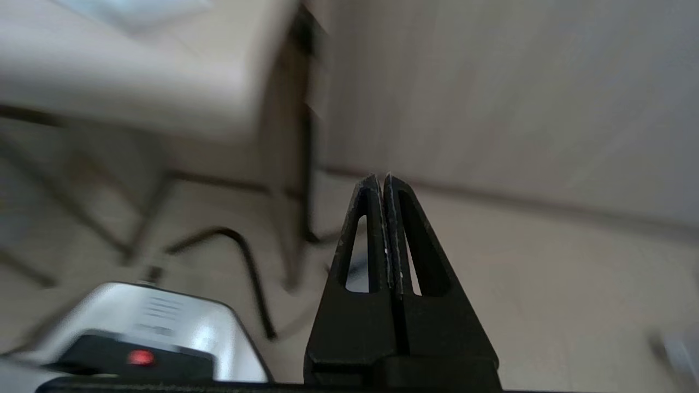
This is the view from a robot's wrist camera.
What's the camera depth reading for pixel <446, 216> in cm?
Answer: 129.1 centimetres
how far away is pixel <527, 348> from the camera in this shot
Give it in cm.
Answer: 108.4 centimetres
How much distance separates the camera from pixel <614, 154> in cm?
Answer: 101.1 centimetres
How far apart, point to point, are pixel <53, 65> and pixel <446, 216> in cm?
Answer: 117.3 centimetres
